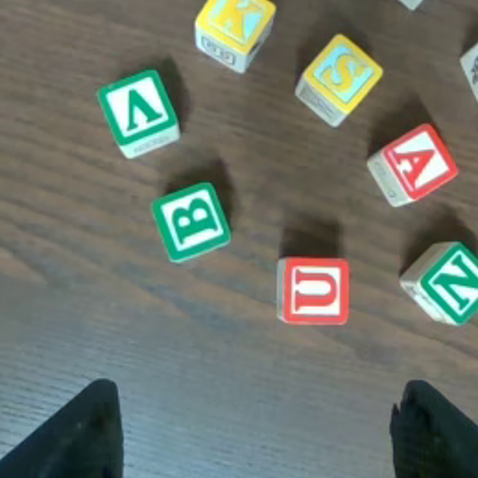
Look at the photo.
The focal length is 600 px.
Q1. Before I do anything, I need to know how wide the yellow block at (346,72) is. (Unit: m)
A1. Around 0.030 m across.

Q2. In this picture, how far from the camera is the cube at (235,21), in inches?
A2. Somewhere near 11.5 in.

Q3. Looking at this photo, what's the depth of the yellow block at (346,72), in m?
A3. About 0.292 m from the camera.

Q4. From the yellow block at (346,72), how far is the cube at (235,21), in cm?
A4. It's about 5.9 cm.

